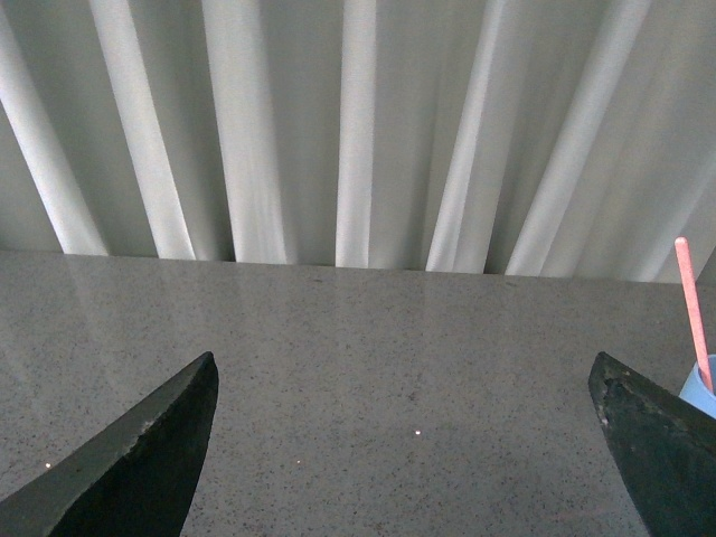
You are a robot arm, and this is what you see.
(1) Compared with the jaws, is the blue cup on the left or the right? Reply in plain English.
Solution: Measured against the claw, the blue cup lies right.
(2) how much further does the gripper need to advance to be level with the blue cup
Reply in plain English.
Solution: The fingertips would draw even with the blue cup after a forward move of 17.5 centimeters.
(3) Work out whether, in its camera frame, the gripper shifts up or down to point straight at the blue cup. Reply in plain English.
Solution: In the camera picture, the vertical way to aim at the blue cup is down.
